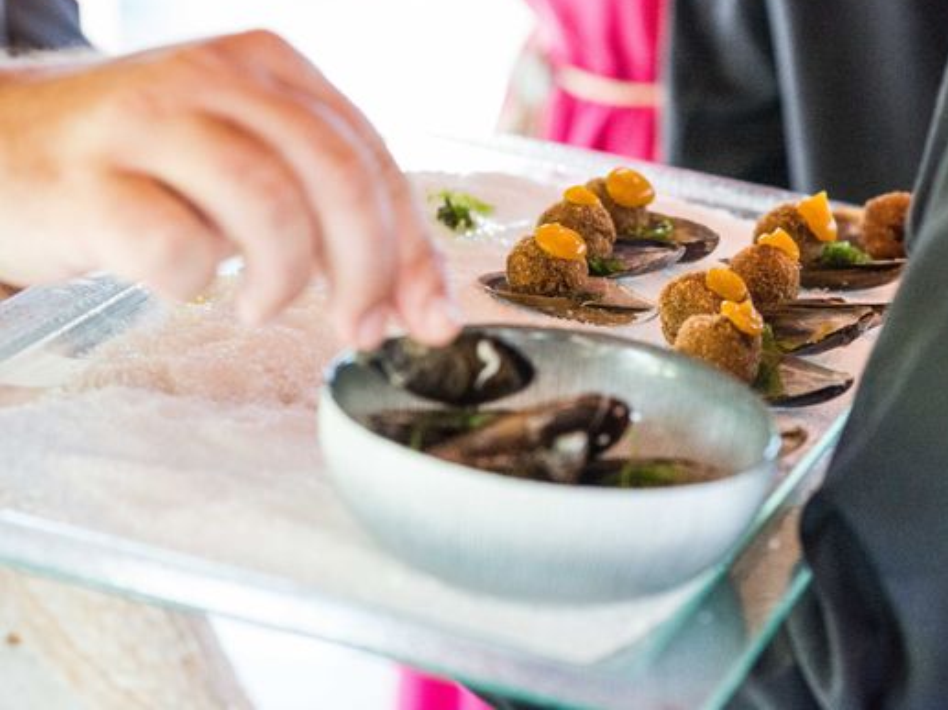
- What distance is there between the spot at pixel (349, 186) and the fried croquette at (721, 345)? I need it in centimeters. Answer in a sentence.
- Measured point to point, the spot at pixel (349, 186) and the fried croquette at (721, 345) are 21.8 cm apart.
- Give me the depth of the white ceramic bowl. I need it in centimeters. Answer in a sentence.
- The white ceramic bowl appears at a camera distance of 68.7 cm.
- Need depth of the fried croquette at (721, 345) from the camera. I need it in centimeters. Answer in a sentence.
- Relative to the camera, the fried croquette at (721, 345) sits at a depth of 87.5 cm.
- I'd like the distance from the camera to the mussel shell at (540, 439). I need it in centimeters. Answer in a sentence.
- Judging by eye, the mussel shell at (540, 439) is 72.5 cm from the camera.
- Say the depth of the spot at pixel (349, 186). I need it in centimeters. Answer in a sentence.
- From the lens, the spot at pixel (349, 186) is about 68.9 cm away.
- What's the straight distance from the mussel shell at (540, 439) over to the white ceramic bowl at (562, 516)? I need it in centimeters. Answer in a sentence.
- The segment joining the mussel shell at (540, 439) and the white ceramic bowl at (562, 516) has a length of 4.3 cm.
- Does the spot at pixel (912, 556) appear deeper in the image than the spot at pixel (697, 288)? Answer yes or no.
- no
- distance camera the spot at pixel (112, 465)
I need it in centimeters. Answer in a sentence.
- From where the picture was taken, the spot at pixel (112, 465) is about 76.0 cm away.
